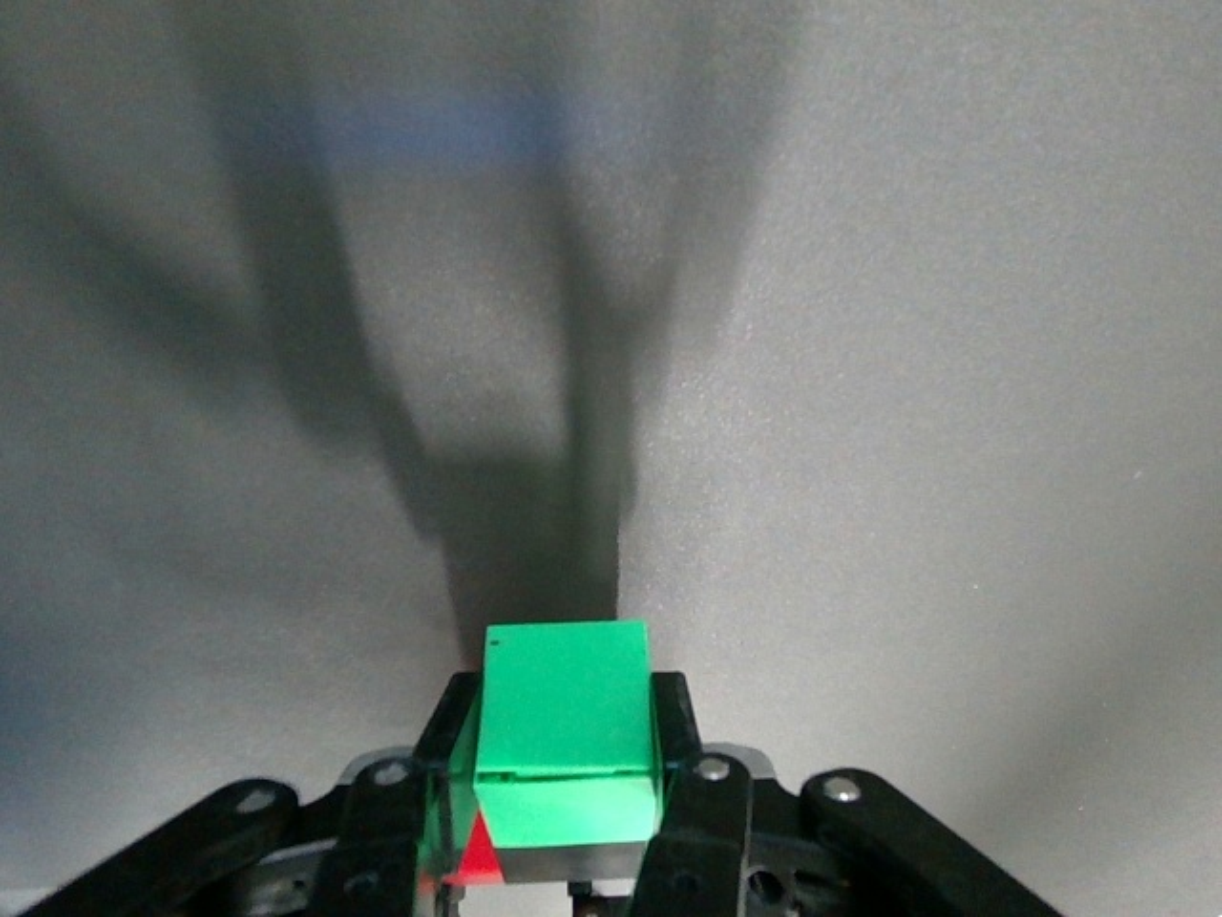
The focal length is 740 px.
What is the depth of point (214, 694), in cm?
20.8
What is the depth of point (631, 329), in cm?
13.9
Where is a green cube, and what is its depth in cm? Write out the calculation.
Pixel: (566, 759)
Edges: (561, 625), (569, 845)
Size in the image = √((569 − 561)² + (845 − 625)²) = 220 px
Actual size ≈ 4.2 cm
Depth = focal length × actual size / size in the image = 740 × 4.2 / 220 = 14.1 cm
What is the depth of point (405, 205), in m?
0.121
